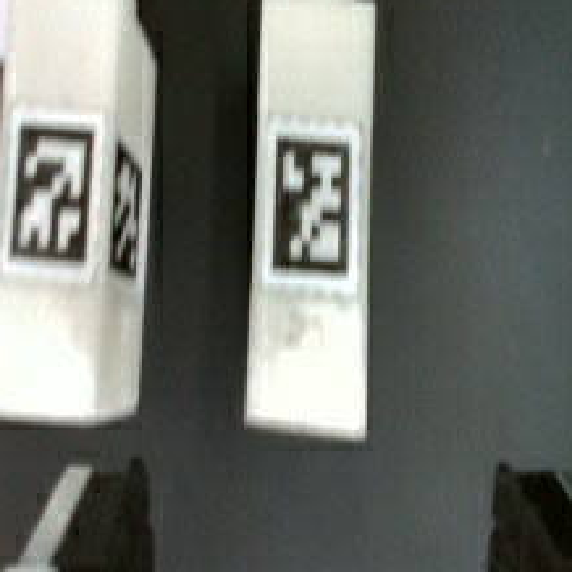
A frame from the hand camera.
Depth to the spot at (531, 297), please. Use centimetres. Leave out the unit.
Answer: 13.6
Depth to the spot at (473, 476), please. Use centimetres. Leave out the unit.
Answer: 13.4
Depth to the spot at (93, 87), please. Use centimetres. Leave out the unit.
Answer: 10.8
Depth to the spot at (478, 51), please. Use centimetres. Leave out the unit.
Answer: 14.1
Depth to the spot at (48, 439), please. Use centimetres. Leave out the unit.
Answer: 13.2
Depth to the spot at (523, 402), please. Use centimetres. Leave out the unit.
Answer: 13.4
